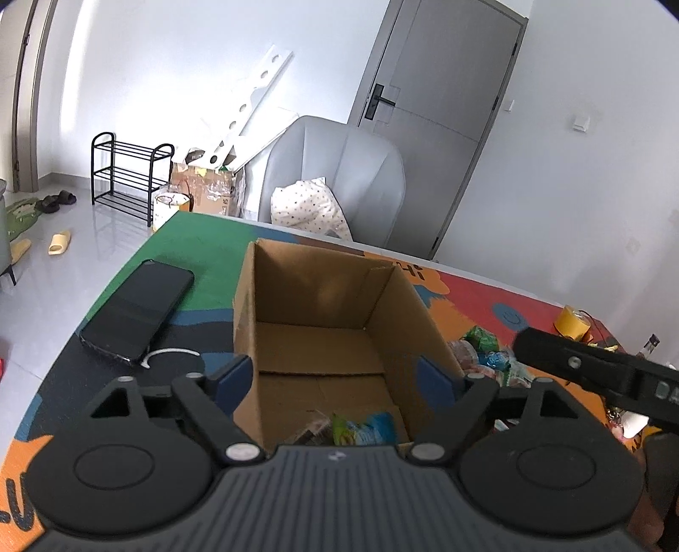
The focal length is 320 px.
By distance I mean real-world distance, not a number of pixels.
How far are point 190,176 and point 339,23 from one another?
125.5cm

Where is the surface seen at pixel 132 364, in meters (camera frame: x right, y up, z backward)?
(-0.186, -0.073, -0.242)

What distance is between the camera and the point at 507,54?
1.42 m

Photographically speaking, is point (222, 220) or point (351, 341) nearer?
point (351, 341)

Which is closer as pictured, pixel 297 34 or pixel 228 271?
pixel 228 271

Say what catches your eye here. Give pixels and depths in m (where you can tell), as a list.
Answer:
- black phone [135,310]: 0.285 m
- green-and-blue snack packet [365,429]
- yellow tape roll [573,323]: 0.533 m
- clear wrapper [311,429]
- white cable [170,350]
- colourful table mat [203,242]: 0.445 m

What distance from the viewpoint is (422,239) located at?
86.34 inches

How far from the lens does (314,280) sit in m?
0.32

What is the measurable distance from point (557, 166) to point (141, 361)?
1.59 metres

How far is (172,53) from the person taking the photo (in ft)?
4.56

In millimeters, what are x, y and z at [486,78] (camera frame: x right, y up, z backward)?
(974, 1322, -1533)

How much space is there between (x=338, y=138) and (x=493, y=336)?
34.86 inches

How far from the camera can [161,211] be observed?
5.020 ft

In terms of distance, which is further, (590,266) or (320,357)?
(590,266)

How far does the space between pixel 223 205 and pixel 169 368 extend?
158.8cm

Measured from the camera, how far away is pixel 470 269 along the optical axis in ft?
5.67

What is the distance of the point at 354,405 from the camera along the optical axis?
287 millimetres

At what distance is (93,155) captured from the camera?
5.041 ft
